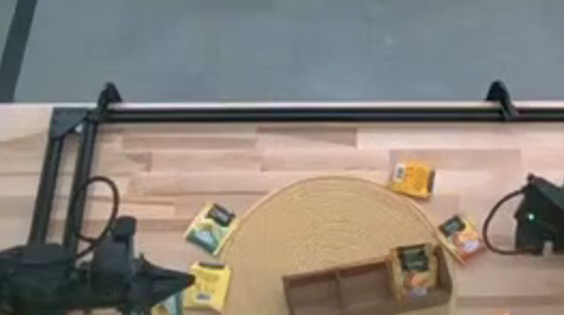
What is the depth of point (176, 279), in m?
0.924
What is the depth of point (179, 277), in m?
0.922
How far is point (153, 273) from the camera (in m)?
0.911
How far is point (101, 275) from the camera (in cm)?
82.9
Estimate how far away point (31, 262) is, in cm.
79.9
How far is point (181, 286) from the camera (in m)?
0.920
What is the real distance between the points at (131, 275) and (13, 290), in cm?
14.5
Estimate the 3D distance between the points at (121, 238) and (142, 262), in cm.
4.6
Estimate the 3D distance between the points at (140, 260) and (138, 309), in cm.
6.6
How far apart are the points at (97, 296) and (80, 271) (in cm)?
4.3
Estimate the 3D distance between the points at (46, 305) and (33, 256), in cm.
9.3
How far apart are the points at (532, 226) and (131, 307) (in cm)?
58.5
